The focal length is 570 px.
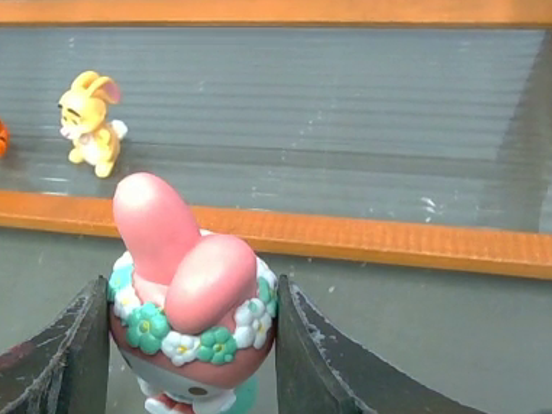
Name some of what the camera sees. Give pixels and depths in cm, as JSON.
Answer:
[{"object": "pink-red toy", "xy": [191, 290], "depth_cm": 11.9}]

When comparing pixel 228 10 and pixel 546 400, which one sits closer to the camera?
pixel 546 400

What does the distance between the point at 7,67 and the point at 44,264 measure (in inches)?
6.54

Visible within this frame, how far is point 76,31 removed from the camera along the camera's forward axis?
398 mm

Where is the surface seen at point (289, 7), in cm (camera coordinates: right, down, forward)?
(0.8, -13.0, 37.5)

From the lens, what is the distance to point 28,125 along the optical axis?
1.143 ft

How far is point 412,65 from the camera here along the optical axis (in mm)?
357

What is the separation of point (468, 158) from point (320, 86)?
97 mm

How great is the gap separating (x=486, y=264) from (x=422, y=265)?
26mm

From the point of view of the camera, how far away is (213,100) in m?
0.352

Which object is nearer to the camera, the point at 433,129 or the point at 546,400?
the point at 546,400

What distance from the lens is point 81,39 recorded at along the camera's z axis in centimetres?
39.2

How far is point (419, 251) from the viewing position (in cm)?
25.8

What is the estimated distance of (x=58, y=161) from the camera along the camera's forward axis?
1.083ft

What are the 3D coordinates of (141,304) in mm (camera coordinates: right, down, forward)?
(-31, 22, 127)

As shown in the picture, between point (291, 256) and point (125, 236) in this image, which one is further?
point (291, 256)

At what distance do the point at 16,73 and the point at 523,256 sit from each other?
328mm

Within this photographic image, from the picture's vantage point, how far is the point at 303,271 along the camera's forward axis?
28.3 cm
